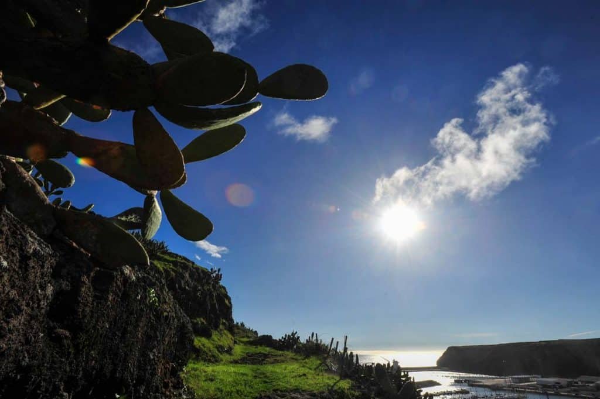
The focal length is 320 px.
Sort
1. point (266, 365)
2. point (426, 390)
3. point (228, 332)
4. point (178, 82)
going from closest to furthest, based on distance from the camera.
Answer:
point (178, 82) < point (266, 365) < point (228, 332) < point (426, 390)

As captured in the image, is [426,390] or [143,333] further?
[426,390]

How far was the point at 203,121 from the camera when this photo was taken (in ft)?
7.82

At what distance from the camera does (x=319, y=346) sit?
25.2 metres

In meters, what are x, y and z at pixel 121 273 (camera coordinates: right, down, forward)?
(-2.68, 1.11, 4.79)

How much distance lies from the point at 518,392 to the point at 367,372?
2601 centimetres

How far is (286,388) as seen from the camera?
10.9 meters

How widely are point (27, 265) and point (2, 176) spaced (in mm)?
925

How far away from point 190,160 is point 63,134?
1201 millimetres

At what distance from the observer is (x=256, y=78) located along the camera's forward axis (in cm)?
273

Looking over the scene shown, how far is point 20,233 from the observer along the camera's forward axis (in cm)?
311

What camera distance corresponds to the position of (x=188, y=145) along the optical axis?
371 centimetres

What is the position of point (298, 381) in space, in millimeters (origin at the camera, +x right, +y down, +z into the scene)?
(-57, 7085, 12422)

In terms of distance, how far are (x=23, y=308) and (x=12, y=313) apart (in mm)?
162

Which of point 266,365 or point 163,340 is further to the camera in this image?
point 266,365

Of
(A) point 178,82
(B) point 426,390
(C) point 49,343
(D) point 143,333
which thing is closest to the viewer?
(A) point 178,82

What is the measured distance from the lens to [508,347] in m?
64.2

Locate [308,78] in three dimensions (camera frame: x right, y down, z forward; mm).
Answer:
(72, -1029, 2713)

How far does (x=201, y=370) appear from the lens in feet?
37.2

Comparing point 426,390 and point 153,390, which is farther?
point 426,390

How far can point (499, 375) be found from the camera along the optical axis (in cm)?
6347

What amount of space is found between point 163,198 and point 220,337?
1662cm

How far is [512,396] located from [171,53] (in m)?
38.7
